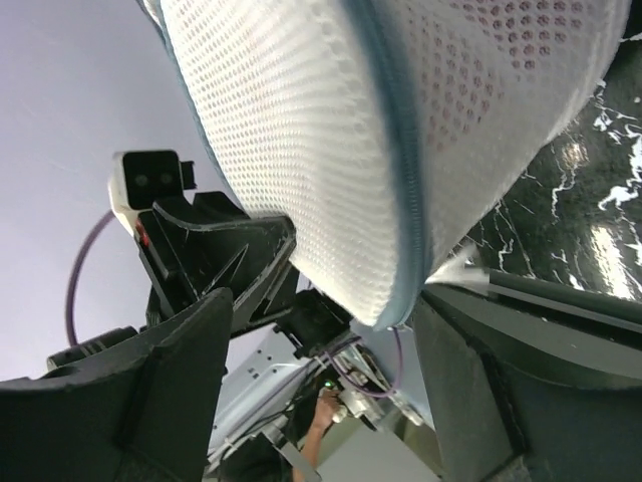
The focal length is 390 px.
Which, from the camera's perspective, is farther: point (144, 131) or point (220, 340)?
point (144, 131)

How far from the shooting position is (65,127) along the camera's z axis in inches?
26.17

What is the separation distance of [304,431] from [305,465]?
0.084 m

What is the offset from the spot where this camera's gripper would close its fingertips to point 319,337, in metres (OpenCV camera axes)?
(-0.006, 0.107, 0.389)

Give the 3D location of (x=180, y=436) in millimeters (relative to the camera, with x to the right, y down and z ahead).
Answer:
(-36, 47, 97)

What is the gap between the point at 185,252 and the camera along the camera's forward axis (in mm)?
239

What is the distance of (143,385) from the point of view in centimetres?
7.8

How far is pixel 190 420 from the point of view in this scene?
10.4 cm

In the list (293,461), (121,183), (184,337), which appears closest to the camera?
(184,337)

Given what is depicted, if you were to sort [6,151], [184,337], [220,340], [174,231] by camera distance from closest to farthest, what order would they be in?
[184,337] → [220,340] → [174,231] → [6,151]

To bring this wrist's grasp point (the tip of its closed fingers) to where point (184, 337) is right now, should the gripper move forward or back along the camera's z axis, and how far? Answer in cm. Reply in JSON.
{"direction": "back", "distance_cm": 5.0}

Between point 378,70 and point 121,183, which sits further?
point 121,183

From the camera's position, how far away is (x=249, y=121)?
0.154 m

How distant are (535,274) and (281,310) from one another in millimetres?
191

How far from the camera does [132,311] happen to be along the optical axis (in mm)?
755

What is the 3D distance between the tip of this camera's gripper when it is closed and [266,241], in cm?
5.2

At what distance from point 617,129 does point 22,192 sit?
801mm

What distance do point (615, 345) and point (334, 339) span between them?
348 mm

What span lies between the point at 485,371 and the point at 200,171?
29.58 inches

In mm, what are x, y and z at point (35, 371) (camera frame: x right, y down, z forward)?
(-525, 228, 704)

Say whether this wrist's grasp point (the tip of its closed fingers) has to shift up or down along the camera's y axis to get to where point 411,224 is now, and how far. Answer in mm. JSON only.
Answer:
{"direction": "up", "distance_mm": 24}

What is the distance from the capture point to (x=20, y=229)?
2.166ft

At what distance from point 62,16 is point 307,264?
0.738 metres

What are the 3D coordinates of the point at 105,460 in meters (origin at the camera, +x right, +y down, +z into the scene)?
(-0.037, 0.037, 0.066)

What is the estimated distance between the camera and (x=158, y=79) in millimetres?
710

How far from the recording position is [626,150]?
0.183m
